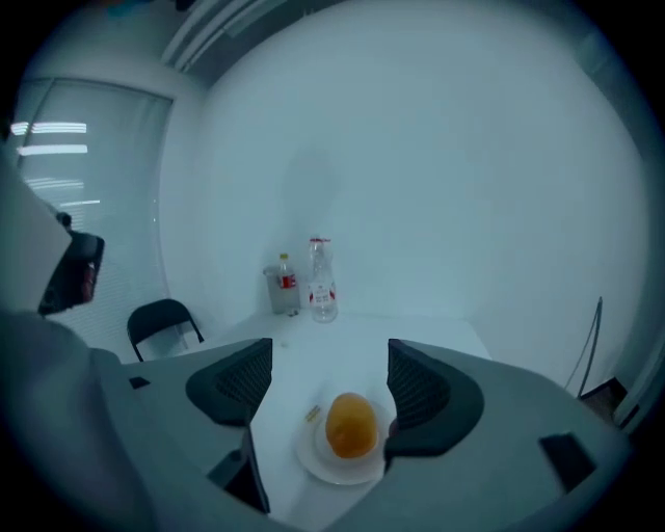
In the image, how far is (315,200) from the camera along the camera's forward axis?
0.565 m

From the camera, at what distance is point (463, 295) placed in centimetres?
44.8

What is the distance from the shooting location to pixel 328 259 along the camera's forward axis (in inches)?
22.34

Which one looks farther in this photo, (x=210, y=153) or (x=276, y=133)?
(x=210, y=153)

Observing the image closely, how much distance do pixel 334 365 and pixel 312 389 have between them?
85 millimetres

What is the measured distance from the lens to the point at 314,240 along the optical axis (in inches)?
21.50

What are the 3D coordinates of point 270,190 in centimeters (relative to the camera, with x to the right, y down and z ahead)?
(-26.1, -30.9, 60.6)

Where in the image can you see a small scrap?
[313,415]

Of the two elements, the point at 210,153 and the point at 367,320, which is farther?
the point at 210,153

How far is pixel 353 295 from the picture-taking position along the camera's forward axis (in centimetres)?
59.3

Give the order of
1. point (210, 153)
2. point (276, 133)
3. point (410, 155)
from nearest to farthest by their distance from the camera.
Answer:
point (410, 155), point (276, 133), point (210, 153)

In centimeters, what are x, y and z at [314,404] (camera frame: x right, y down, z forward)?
(-3.6, 28.1, 25.0)

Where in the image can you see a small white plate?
(338, 471)

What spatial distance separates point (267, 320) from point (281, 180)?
1.936 feet

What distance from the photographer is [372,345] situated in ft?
1.364

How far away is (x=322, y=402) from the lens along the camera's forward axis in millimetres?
253

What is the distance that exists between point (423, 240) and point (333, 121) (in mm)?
565

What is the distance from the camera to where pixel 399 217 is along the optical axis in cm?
48.8

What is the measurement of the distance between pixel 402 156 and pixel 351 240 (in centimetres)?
34.2
